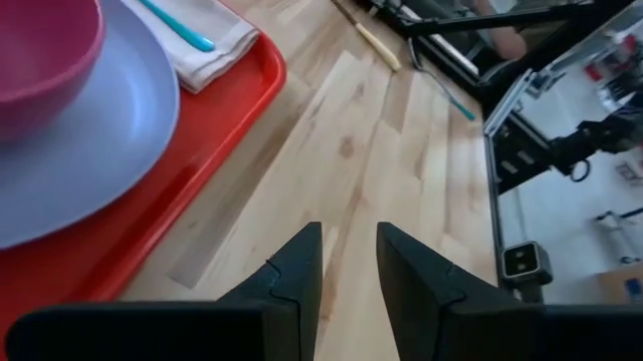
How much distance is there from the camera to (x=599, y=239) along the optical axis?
314.4 cm

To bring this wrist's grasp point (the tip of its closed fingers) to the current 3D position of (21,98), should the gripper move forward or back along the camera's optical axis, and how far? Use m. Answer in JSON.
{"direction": "forward", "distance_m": 0.031}

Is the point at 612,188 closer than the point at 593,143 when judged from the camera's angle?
No

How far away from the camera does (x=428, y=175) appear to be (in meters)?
0.451

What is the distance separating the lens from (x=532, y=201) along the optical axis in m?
2.798

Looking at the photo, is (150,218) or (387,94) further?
(387,94)

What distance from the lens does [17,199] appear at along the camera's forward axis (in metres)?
0.189

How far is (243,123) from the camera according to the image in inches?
11.45

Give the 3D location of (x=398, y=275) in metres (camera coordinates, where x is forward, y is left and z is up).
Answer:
(0.082, -0.019, -0.023)

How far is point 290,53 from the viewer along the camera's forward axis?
16.76 inches

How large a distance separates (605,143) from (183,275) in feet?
2.708

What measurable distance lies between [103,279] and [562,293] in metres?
2.869

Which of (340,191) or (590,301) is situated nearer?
(340,191)

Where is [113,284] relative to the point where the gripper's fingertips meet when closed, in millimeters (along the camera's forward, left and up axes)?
(71, 128, -37)

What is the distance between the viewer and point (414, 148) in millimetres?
468

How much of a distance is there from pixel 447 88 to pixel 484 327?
68.9cm

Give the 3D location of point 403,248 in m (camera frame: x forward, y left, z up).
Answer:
(0.084, -0.021, -0.017)

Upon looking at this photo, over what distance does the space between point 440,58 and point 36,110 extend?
688 mm

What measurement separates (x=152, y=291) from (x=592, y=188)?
484.0 cm

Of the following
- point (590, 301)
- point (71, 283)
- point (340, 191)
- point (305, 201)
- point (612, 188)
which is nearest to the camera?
point (71, 283)

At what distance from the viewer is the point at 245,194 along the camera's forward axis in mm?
281

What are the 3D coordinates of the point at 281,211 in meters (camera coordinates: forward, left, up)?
(0.292, 0.038, -0.025)

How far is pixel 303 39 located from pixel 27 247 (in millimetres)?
393

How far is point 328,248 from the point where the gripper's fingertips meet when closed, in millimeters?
192

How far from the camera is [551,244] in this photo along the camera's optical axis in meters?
2.572

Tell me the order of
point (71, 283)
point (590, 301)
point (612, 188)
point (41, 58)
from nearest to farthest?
point (71, 283)
point (41, 58)
point (590, 301)
point (612, 188)

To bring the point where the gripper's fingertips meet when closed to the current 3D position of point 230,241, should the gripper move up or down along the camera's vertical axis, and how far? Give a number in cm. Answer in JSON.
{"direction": "down", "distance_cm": 2.6}
